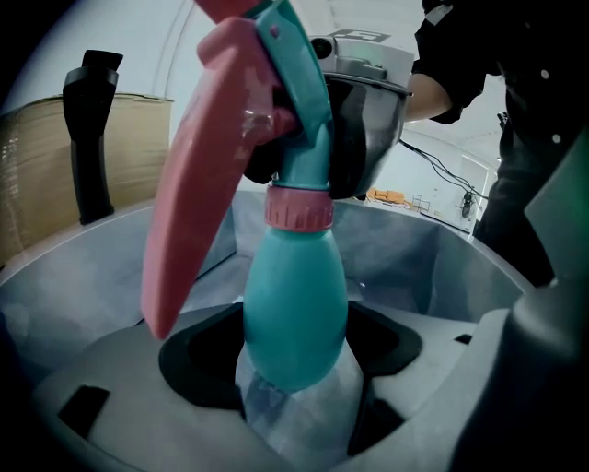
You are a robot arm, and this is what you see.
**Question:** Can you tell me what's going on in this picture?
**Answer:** A close wide-angle view shows a colourful trigger sprayer in a round grey container, with a gripper nearby and a person in dark clothes standing to the right.

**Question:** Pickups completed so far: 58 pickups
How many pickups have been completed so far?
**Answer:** 58 pickups.

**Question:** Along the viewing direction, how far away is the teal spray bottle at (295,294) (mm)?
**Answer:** 55 millimeters.

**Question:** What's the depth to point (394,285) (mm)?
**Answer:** 199 millimeters.

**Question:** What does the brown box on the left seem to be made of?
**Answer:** It seems to be made of cardboard.

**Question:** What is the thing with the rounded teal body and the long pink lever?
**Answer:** It looks like a spray bottle with a trigger.

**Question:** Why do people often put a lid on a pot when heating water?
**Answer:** A lid traps heat and steam, so the water boils faster.

